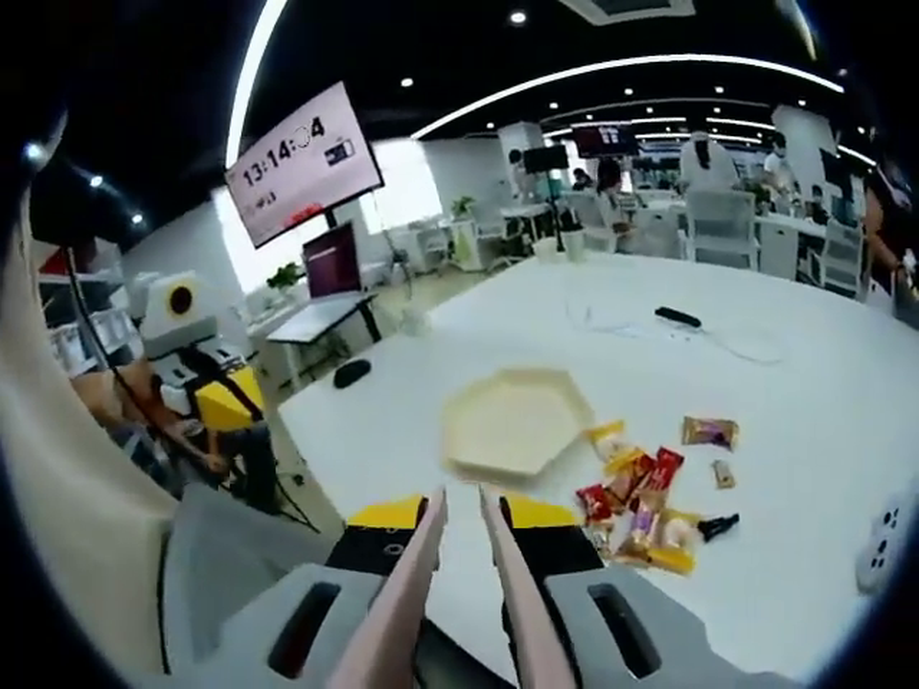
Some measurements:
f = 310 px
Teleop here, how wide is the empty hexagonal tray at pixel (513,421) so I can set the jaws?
0.223 meters
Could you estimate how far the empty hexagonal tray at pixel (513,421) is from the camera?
0.428 meters
